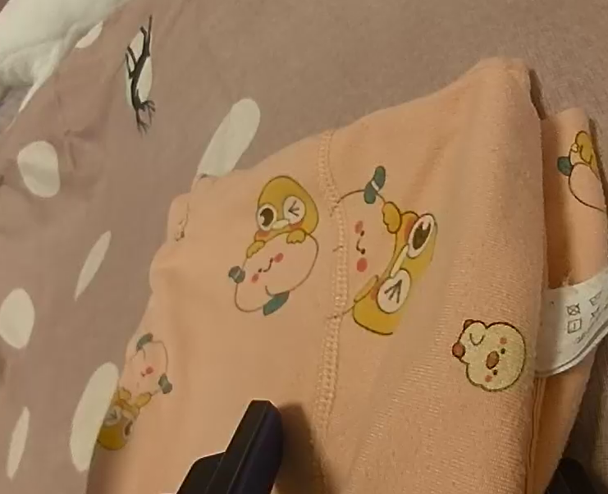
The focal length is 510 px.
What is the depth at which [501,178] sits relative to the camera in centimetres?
10.2

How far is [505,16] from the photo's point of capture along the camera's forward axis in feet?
0.587

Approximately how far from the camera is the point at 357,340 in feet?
0.390

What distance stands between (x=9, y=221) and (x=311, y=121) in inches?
19.14

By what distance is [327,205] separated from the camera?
0.150 meters

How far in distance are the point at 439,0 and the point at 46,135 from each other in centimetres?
46.0

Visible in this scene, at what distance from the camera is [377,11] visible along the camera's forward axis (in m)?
0.247

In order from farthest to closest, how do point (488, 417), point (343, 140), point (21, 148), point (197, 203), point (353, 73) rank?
point (21, 148) → point (353, 73) → point (197, 203) → point (343, 140) → point (488, 417)

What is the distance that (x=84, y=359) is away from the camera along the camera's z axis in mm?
337

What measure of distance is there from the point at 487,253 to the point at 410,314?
2.3 cm

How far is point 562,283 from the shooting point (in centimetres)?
9.7

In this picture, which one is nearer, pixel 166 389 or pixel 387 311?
pixel 387 311

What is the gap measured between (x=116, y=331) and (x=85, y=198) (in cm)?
24.1

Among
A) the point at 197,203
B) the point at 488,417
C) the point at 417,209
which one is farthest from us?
the point at 197,203

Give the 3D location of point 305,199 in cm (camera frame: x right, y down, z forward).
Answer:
(0.0, -1.5, 15.9)

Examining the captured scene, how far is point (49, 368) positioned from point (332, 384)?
0.374 meters

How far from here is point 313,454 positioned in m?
0.109

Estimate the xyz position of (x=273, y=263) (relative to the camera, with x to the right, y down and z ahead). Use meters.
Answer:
(-0.010, 0.005, 0.162)

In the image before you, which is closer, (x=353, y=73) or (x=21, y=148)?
(x=353, y=73)

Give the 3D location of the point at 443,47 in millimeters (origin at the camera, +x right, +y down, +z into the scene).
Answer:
(57, -87, 199)

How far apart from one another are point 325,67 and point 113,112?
28.6 cm

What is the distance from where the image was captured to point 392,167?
0.134 metres
